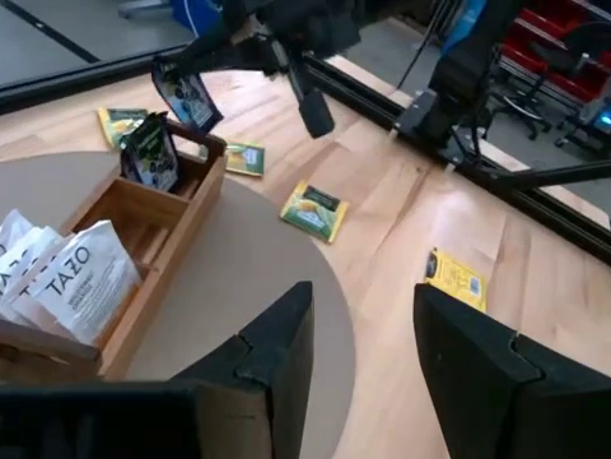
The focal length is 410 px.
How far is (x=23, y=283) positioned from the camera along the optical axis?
9.37 inches

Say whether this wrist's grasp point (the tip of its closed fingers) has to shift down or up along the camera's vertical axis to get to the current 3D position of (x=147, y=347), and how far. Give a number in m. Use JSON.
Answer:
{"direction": "down", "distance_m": 0.067}

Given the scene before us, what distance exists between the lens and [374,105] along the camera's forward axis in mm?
696

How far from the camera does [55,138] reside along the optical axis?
429 millimetres

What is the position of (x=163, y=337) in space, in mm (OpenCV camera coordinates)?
(-108, 82, 319)

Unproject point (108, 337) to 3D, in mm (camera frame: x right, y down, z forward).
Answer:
(-124, 68, 267)

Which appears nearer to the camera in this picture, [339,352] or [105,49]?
[339,352]

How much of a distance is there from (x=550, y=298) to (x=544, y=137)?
354.6 cm

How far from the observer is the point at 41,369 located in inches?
9.77

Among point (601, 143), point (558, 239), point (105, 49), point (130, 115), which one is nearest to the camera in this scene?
point (130, 115)

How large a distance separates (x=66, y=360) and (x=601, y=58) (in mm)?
4318

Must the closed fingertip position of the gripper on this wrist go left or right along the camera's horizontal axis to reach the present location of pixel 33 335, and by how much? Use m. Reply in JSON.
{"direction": "left", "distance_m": 0.164}

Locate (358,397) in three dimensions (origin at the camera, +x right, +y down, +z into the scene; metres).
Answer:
(0.044, 0.137, 0.334)

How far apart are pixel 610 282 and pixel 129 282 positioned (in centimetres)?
64.3

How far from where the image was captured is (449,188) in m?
0.617

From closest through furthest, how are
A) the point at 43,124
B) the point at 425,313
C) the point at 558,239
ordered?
the point at 425,313 < the point at 43,124 < the point at 558,239

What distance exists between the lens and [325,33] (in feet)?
0.911

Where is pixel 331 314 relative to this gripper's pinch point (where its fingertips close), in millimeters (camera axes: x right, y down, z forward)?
(9, 59, 275)

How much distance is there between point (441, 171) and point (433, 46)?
11.807 feet

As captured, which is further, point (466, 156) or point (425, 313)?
point (466, 156)

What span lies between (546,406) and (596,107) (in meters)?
4.336

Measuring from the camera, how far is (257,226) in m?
0.432

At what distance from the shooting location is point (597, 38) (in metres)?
3.164

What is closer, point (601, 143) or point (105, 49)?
point (105, 49)

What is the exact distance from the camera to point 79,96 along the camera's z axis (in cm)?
48.9

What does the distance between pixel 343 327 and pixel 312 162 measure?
9.70 inches

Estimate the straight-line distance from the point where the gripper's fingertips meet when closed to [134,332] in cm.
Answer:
21.9
